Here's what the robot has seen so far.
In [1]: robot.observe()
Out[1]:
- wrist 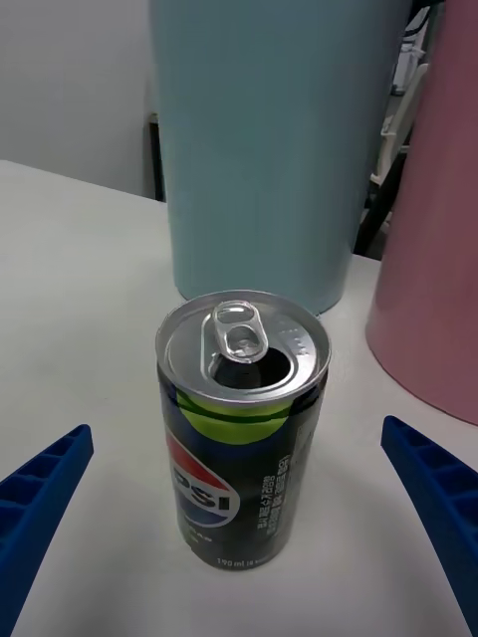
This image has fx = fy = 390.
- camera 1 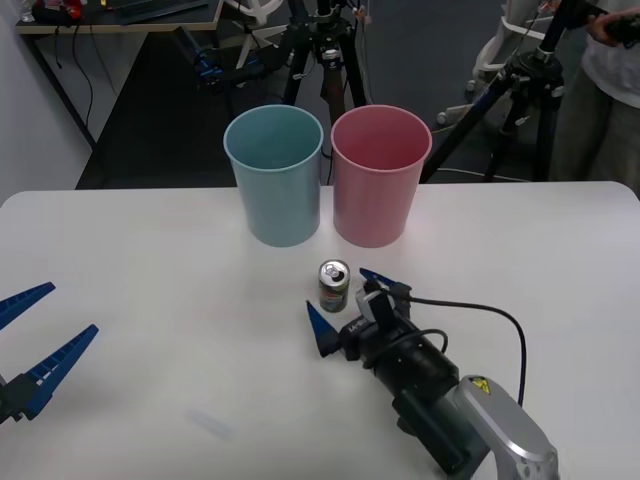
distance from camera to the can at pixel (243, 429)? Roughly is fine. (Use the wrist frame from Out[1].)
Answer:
10 cm
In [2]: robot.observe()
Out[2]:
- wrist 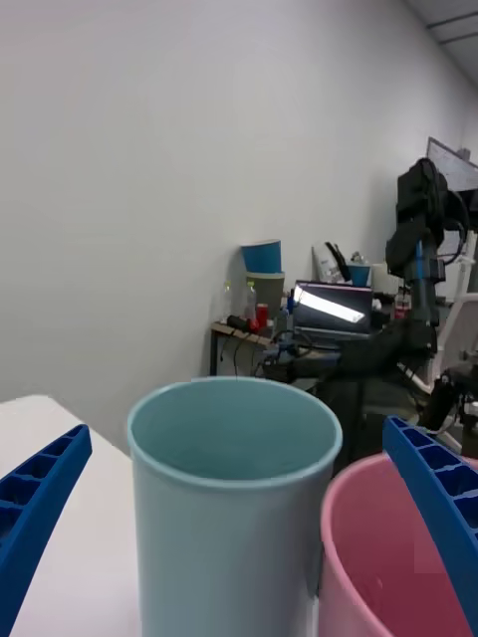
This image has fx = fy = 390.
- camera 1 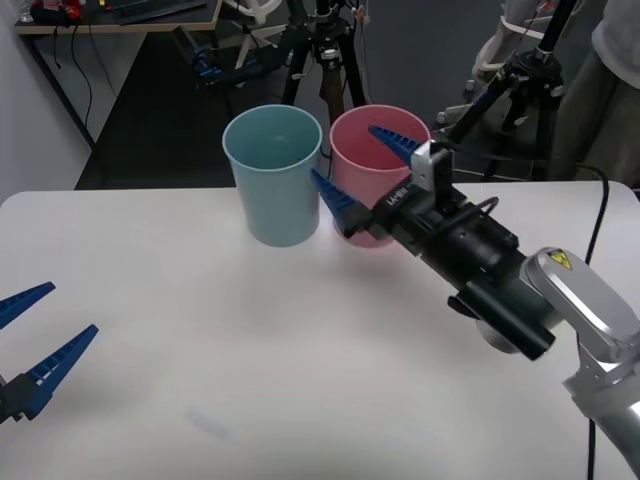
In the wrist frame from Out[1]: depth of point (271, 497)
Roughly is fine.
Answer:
13 cm
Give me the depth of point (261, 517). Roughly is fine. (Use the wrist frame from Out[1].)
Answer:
13 cm
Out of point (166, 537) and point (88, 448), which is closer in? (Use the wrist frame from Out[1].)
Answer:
point (88, 448)
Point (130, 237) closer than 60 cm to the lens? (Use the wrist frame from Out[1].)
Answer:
yes
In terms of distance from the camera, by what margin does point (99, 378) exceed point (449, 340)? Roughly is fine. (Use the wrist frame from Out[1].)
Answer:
4 cm
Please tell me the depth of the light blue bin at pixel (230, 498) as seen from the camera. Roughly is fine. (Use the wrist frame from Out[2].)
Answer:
23 cm
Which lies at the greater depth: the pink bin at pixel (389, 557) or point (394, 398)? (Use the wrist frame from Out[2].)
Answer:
point (394, 398)
